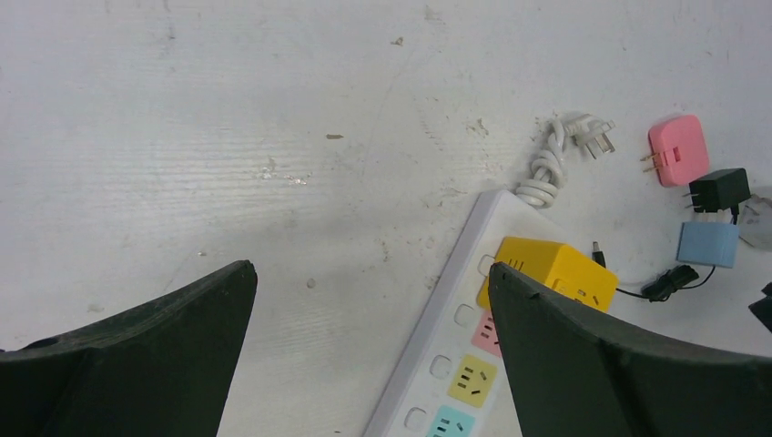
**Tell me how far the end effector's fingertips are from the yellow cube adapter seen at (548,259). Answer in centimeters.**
My estimate: 15.5 cm.

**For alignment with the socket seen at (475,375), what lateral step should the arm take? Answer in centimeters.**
Maybe 7.6 cm to the right.

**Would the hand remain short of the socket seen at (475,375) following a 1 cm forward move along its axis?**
yes

